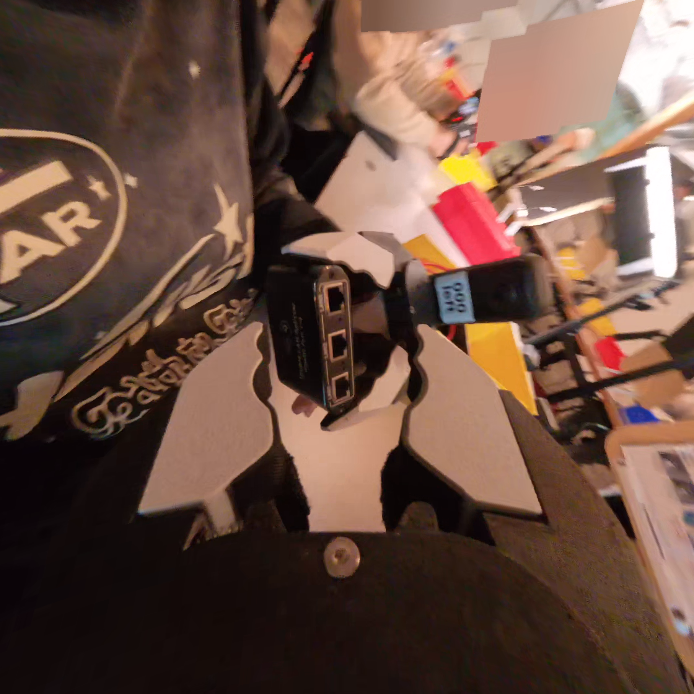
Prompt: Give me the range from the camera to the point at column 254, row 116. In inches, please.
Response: ~11.4in

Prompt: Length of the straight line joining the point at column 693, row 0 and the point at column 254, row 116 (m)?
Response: ~5.361m

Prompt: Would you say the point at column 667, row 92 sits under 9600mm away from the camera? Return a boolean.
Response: True

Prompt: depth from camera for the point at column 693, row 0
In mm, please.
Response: ~3001mm

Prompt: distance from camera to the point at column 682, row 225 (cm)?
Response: ~68.3cm

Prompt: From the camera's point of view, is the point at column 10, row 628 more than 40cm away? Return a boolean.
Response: False

